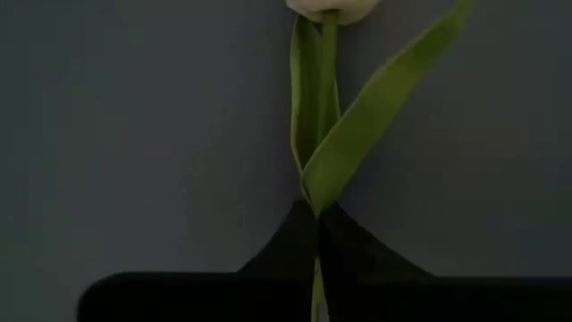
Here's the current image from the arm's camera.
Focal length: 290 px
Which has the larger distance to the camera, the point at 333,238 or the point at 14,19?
point at 14,19
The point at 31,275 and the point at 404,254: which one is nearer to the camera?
point at 404,254
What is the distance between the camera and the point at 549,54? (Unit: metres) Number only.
0.079
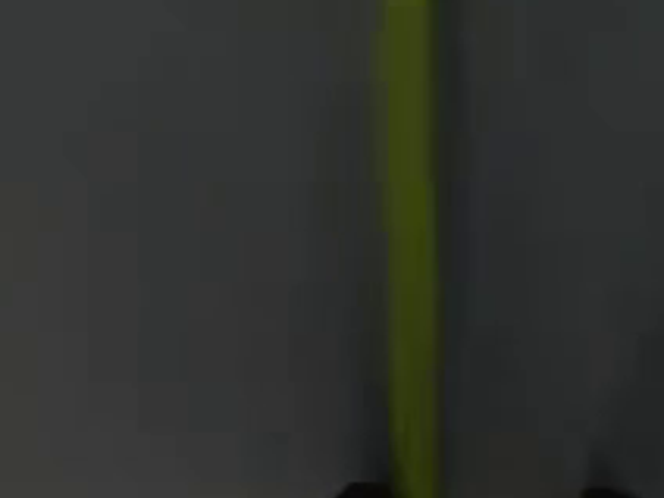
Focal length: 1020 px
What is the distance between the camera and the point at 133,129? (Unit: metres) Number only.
0.102
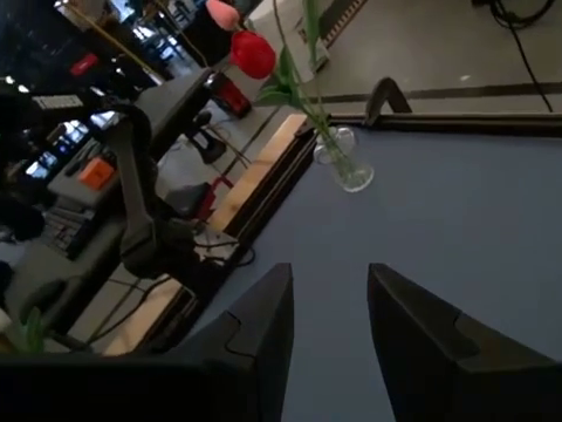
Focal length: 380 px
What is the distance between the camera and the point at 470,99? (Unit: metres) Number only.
1.748
